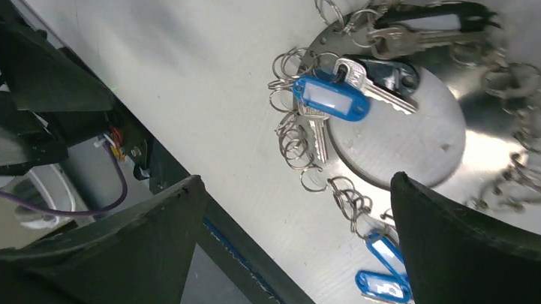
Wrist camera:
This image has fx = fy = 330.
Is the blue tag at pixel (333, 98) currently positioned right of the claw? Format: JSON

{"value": true}

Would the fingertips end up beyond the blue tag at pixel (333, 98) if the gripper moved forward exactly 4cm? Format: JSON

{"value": false}

